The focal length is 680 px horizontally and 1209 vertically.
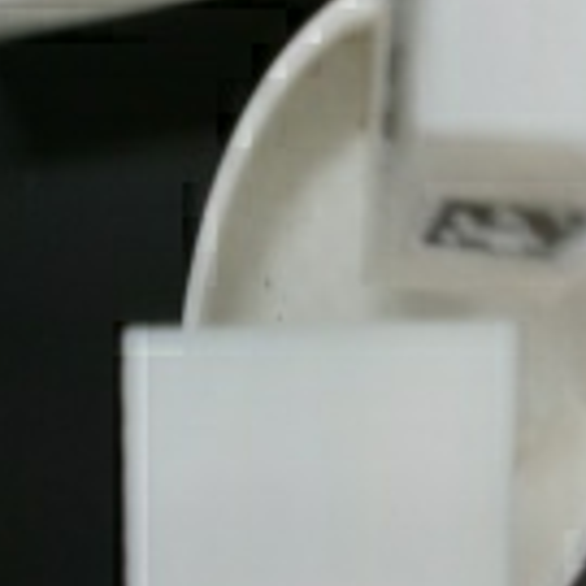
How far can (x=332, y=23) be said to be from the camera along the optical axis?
5.55 inches

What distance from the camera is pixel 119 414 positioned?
16.7 cm

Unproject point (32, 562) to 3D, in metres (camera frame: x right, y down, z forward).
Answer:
(-0.066, 0.038, 0.170)

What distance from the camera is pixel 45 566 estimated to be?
0.557 feet

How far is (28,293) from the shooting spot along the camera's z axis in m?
0.166

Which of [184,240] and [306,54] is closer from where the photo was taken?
[306,54]

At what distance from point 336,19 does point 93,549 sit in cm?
9.4

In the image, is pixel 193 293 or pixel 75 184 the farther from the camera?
pixel 75 184

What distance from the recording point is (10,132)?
0.164 metres

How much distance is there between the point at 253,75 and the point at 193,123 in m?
0.016

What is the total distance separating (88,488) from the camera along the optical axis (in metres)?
0.168

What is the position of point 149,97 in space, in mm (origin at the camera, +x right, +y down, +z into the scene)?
(-34, -26, 162)

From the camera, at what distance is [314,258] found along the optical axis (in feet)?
0.519

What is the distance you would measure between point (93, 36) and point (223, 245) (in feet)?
0.149

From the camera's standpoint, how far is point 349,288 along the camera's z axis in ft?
0.522

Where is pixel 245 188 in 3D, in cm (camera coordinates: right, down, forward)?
(-1.0, -1.3, 14.9)

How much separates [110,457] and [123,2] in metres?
0.065

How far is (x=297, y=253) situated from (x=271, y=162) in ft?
0.046

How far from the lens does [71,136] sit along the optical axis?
0.536 feet

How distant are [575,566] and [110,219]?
4.29 inches

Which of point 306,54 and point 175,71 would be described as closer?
point 306,54
